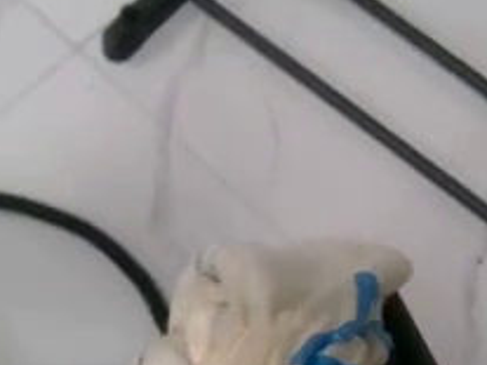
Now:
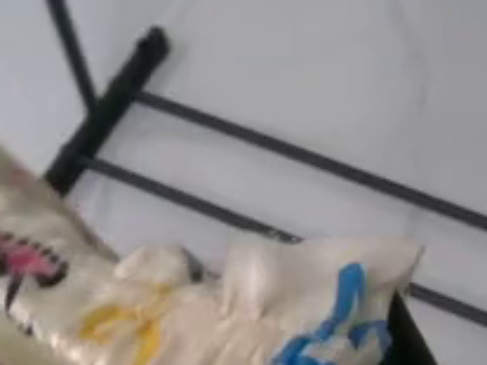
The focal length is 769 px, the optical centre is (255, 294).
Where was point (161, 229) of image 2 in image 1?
[255, 92]
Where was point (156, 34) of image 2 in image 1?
out of view
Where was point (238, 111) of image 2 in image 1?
out of view
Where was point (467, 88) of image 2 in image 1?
out of view
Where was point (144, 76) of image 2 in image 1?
out of view
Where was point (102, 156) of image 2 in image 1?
out of view
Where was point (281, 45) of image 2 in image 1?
out of view
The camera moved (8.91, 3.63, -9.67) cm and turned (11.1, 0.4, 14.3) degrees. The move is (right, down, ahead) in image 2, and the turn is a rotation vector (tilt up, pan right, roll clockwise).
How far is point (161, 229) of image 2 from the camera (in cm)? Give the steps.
Same point in image 1: (255, 92)
Lens distortion: small
Without the rotation = (255, 92) rotated by (-11.1, -0.4, -14.3) degrees = (220, 251)
Parallax in x = 220 - 161 = 59 px
Pixels from centre = 220 - 255 = -35 px
Depth = (focal length × move right - pixels from centre × move ahead) / parallax = (769 × 8.91 - (-35) × (-9.67)) / 59 = (6851.79 - 338.45) / 59 = 6513.34 / 59 = 110.4 cm
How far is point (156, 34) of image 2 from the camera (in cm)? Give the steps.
Same point in image 1: out of view, so can't triangulate
Depth ≈ 122.3 cm
